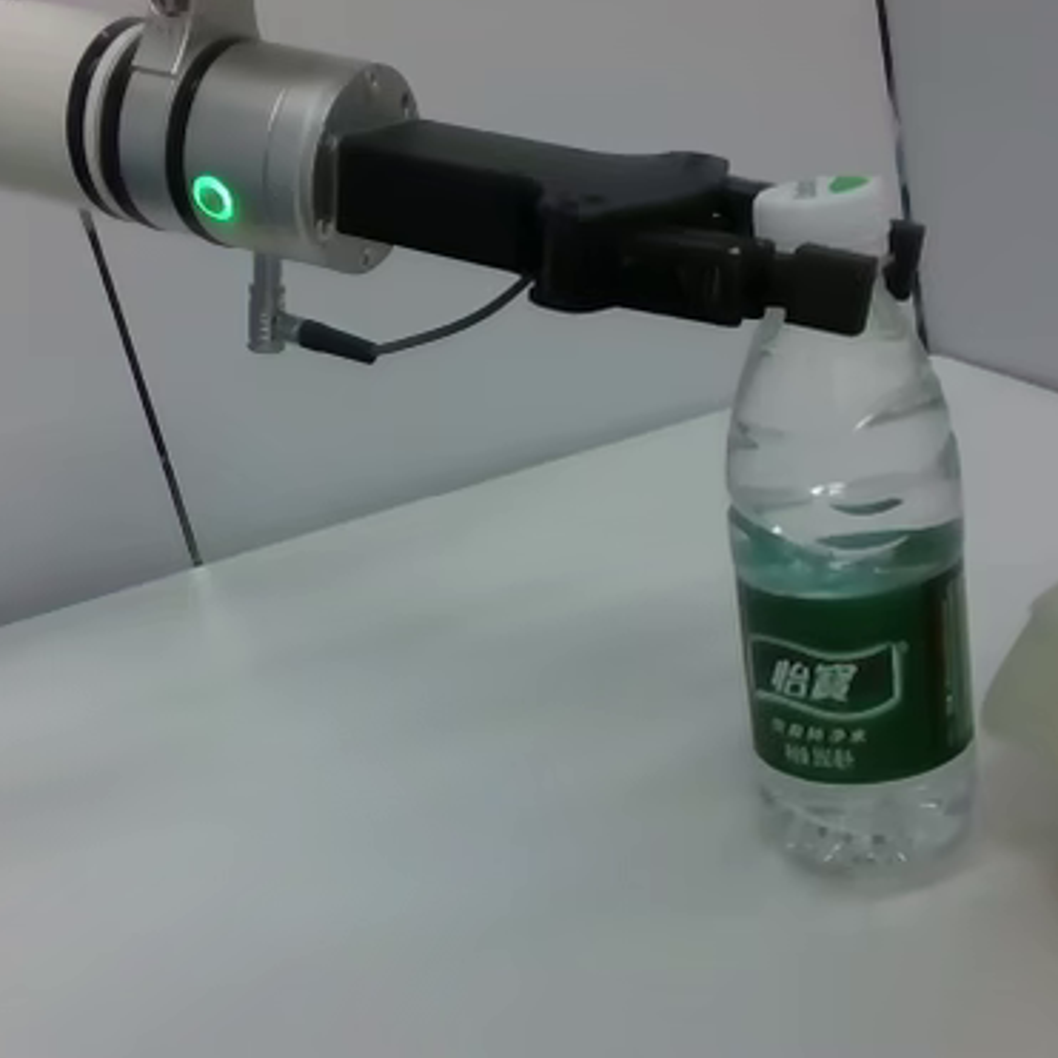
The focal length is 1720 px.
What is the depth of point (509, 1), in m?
0.83
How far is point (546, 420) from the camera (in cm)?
91.7
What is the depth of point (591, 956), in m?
0.48
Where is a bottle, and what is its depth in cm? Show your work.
Pixel: (842, 460)
Opposite edges: (836, 337), (866, 872)
Apparent size = sqrt((866 - 836)^2 + (872 - 337)^2) = 536 px
True size: about 14.8 cm
Depth = focal length * true size / apparent size = 1720 * 14.8 / 536 = 47.5 cm
